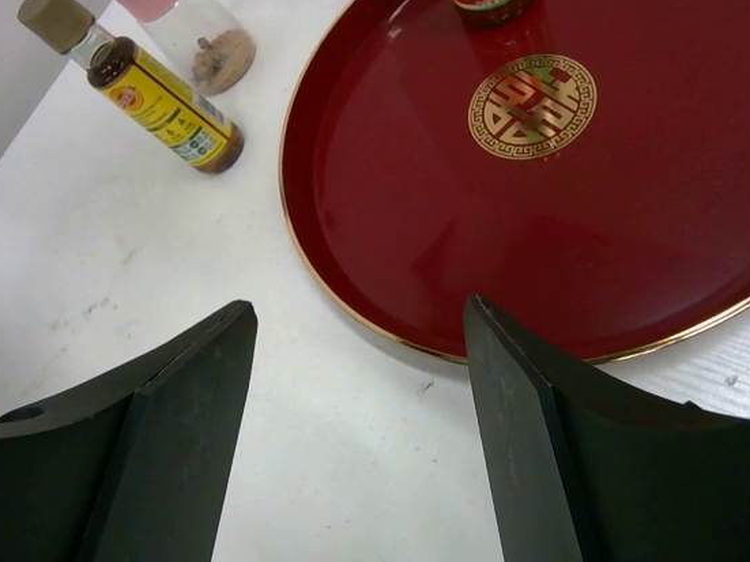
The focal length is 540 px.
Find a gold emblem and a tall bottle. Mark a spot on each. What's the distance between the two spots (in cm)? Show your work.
Gold emblem: pixel (532, 105), depth ≈ 29.7 cm
Tall bottle: pixel (124, 72), depth ≈ 31.5 cm
Gap across the image ≈ 23.8 cm
Depth gap = 31.5 − 29.7 = 1.8 cm
Straight-line distance = √(gap across the image² + depth gap²) = √(23.8² + 1.8²) = 23.9 cm
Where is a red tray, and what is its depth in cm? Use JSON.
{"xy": [629, 221], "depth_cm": 24.9}
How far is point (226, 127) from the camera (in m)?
0.380
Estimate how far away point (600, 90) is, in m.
0.283
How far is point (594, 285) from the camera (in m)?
0.245
